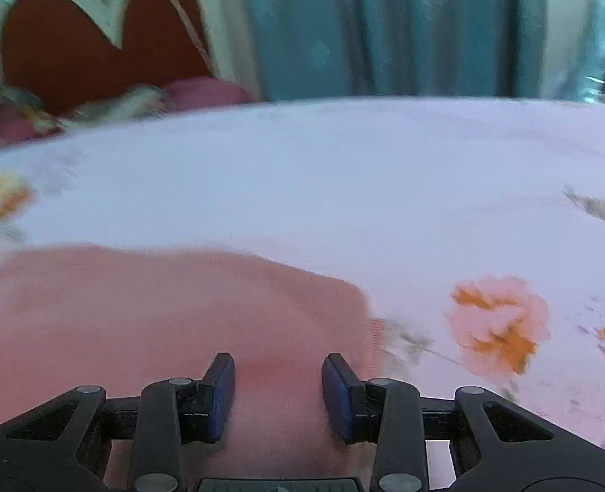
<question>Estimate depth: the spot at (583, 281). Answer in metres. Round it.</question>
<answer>0.18</answer>
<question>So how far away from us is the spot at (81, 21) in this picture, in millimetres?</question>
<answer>1118</answer>
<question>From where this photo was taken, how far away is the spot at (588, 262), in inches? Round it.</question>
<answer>7</answer>
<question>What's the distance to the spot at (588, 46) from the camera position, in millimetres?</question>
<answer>920</answer>
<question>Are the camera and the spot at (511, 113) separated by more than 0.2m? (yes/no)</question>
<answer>yes</answer>
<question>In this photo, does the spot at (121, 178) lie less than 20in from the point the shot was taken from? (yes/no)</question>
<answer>yes</answer>
